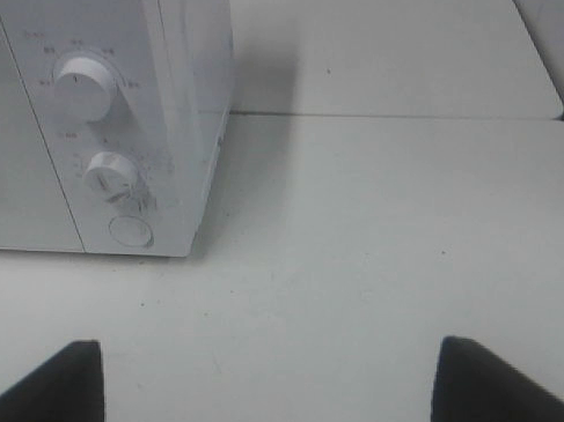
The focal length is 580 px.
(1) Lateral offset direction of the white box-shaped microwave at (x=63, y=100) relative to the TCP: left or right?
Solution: left
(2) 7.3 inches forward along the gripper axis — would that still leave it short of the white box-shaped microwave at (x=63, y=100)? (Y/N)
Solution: Y.
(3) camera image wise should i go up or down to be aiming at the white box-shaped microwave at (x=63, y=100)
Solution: up
